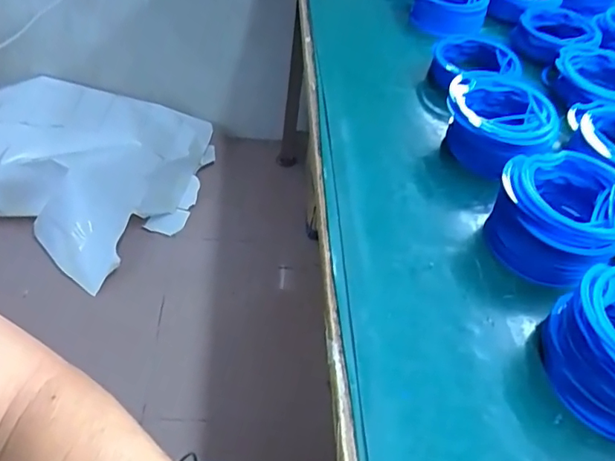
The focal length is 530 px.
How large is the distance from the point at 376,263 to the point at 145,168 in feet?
3.575

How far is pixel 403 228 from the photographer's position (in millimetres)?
480

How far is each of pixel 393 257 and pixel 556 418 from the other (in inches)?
6.49

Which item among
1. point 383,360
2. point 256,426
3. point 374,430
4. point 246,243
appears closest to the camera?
point 374,430

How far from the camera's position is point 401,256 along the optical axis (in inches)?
17.92

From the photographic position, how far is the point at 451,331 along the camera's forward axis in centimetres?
40.9

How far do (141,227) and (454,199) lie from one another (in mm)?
1030

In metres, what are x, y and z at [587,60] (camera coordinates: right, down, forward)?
(0.335, -0.203, 0.660)

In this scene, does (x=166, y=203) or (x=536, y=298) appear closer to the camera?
(x=536, y=298)

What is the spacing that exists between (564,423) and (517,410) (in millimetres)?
31

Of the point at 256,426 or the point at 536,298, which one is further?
the point at 256,426

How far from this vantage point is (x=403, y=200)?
1.658 ft

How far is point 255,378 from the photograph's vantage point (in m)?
2.022

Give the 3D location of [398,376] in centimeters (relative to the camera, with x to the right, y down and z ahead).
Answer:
(6.3, 10.1, 37.4)

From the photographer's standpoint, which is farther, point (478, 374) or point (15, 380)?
point (478, 374)

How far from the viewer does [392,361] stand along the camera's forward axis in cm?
38.0

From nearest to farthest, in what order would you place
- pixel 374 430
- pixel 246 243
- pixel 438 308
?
pixel 374 430
pixel 438 308
pixel 246 243

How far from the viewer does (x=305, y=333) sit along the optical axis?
6.283ft

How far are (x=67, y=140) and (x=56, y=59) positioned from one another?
38.4 cm

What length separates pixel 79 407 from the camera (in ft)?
0.942

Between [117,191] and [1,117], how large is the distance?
426 millimetres

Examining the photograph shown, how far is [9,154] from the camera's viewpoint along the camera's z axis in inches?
51.25

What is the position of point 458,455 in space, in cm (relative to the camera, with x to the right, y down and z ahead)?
(9.6, 14.3, 34.6)
